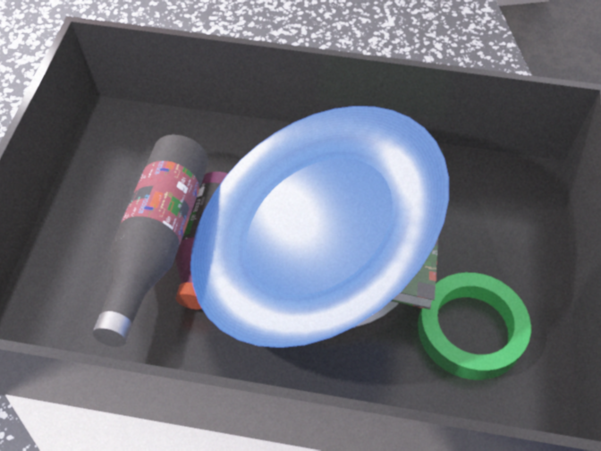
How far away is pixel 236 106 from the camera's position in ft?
2.90

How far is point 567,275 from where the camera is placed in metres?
0.78

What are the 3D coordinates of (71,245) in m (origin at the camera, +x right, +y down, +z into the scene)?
(-0.249, 0.022, 0.784)

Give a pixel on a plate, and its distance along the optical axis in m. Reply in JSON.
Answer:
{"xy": [319, 226], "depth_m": 0.674}

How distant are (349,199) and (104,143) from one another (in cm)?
34.7

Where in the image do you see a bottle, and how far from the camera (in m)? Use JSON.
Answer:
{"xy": [150, 232], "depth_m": 0.671}

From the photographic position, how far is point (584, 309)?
714 mm

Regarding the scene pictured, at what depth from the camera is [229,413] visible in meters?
0.62

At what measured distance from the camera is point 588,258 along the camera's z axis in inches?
28.50

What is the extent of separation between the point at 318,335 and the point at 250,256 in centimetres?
13.5

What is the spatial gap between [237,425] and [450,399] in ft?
0.68

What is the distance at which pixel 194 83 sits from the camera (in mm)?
862

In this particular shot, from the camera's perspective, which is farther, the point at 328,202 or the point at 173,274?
the point at 173,274

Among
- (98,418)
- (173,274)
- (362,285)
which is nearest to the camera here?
(362,285)

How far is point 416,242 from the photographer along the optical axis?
1.969 feet

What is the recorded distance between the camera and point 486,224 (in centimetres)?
81.1

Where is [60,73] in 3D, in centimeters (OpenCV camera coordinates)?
(-26.8, -16.9, 80.5)

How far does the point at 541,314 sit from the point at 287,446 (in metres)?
0.29
